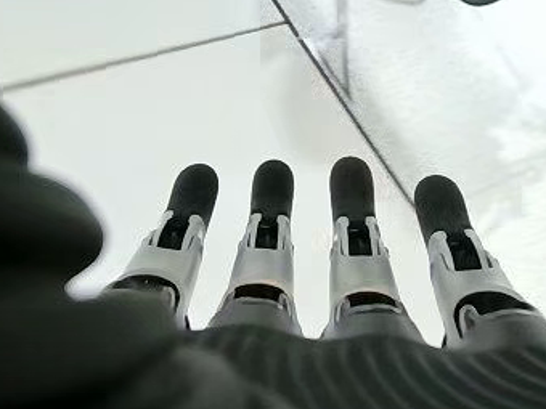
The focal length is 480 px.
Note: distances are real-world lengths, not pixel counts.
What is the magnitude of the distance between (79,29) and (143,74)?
0.042 m

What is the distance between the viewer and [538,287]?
0.577 meters

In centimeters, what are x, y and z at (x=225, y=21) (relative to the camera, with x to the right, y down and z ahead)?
(-3.9, -14.9, 38.0)

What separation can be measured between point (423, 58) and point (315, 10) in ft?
0.444

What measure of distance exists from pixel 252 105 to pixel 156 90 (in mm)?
97

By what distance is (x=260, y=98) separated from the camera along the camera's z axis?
0.374 metres

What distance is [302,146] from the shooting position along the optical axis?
0.396m

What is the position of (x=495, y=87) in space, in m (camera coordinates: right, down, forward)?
(0.242, -0.128, 0.516)

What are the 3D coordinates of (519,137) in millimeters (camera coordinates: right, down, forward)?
(273, -75, 527)

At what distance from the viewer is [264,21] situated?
1.430 ft

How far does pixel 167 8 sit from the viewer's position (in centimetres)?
32.5

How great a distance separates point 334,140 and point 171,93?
7.83 inches

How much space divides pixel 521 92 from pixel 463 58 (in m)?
0.071

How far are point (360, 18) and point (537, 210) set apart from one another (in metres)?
0.299

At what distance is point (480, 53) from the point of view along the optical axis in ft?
1.666

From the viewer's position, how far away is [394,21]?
521 millimetres

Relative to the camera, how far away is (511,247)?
57.1 centimetres

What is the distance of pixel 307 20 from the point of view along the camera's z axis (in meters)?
0.551
